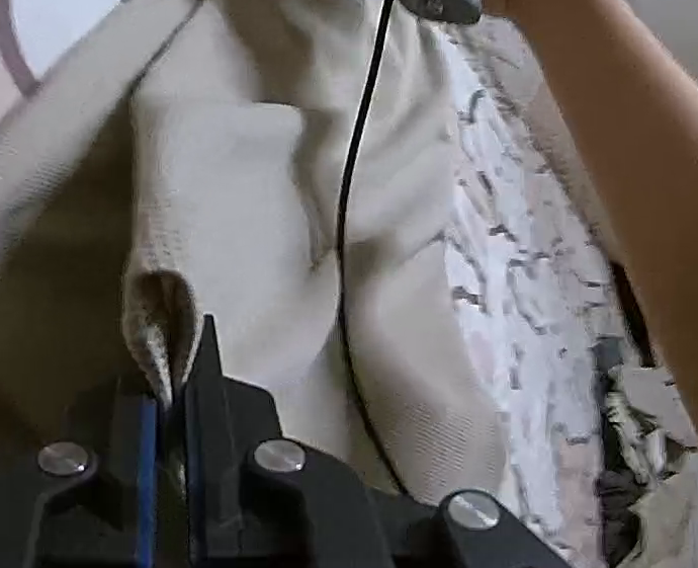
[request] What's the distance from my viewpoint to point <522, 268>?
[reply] Approximately 0.814 m.
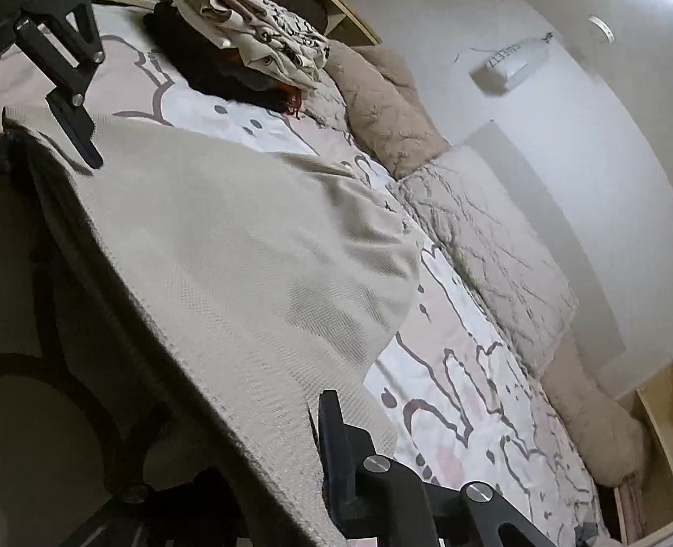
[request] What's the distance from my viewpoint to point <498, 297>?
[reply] Approximately 0.810 m.
